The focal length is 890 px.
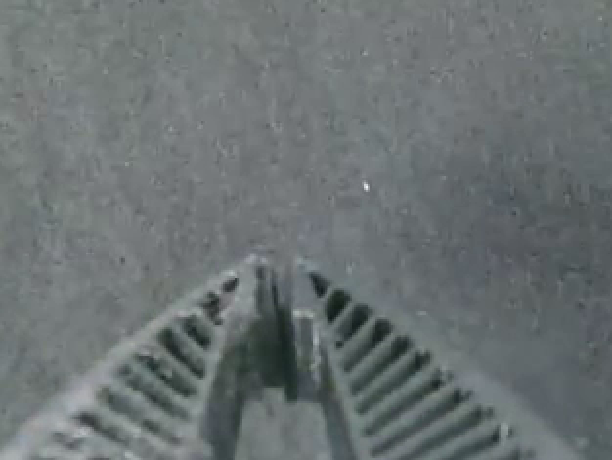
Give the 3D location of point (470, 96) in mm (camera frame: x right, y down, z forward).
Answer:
(34, -28, 182)

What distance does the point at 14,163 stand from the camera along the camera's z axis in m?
0.191

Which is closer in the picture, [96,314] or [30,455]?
[30,455]

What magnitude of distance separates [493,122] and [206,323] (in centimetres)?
9.0

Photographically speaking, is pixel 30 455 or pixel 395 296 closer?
pixel 30 455

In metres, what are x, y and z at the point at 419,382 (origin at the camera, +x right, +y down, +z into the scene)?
(0.013, 0.017, 0.102)

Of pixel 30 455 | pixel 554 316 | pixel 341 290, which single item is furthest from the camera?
pixel 554 316

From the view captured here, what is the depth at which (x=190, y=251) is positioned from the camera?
18.4 cm

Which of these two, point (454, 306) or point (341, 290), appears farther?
point (454, 306)

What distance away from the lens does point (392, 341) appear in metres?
0.109

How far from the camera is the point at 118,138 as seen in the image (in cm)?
18.9

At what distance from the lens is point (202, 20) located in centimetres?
19.1

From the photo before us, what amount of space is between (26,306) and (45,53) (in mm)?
54

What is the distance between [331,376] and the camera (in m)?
0.109

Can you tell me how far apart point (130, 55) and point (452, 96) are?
70 mm

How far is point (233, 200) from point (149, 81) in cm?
3.2

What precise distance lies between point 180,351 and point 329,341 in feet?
0.060

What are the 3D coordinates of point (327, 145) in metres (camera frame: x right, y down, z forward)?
(0.004, -0.017, 0.184)

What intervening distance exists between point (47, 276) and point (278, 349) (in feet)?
0.246

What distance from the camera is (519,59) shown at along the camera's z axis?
18.1 cm

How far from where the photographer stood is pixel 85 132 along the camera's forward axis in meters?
0.190

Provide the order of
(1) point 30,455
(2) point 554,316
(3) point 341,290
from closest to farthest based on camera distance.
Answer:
(1) point 30,455 → (3) point 341,290 → (2) point 554,316

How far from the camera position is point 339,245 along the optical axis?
0.593ft
